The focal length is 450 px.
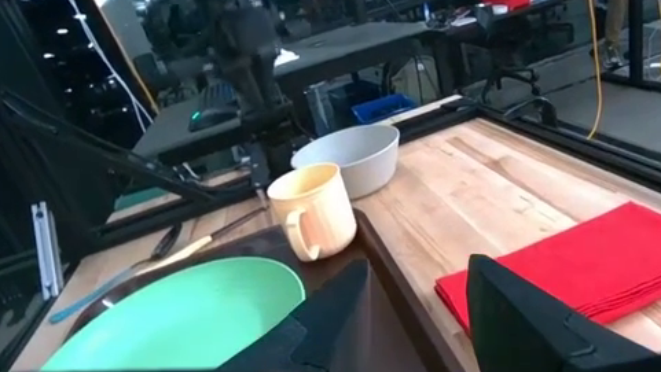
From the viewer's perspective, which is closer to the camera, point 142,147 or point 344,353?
point 344,353

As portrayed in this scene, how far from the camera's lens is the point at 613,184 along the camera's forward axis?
0.47 m

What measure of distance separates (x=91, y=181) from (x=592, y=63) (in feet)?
12.13

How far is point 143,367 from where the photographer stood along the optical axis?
0.44 metres

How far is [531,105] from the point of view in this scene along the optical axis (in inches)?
27.44

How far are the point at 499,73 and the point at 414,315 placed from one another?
3.46 m

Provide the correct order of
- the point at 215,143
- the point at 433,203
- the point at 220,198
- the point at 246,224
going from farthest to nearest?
the point at 215,143 → the point at 220,198 → the point at 246,224 → the point at 433,203

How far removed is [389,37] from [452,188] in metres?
0.68

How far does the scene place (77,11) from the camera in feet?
11.75

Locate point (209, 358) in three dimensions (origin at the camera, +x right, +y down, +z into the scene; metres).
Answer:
(-0.111, 0.161, 0.422)

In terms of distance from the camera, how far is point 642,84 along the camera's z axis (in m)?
2.83

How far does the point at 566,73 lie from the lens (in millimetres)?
3421

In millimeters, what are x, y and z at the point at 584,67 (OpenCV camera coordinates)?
(2032, -948, 3389)

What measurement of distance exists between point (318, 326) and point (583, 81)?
3864mm

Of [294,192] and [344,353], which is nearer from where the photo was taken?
[344,353]

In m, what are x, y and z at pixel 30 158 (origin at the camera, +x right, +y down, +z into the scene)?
(-0.437, -0.040, 0.697)

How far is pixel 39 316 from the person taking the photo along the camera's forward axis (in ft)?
2.03

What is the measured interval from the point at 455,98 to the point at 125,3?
138.04 inches

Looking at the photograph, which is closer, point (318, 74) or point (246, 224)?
point (246, 224)

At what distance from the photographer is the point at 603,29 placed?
3.19m

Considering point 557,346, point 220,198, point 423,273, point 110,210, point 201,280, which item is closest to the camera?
point 557,346

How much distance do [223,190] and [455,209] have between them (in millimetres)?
419

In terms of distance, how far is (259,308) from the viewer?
1.512 feet
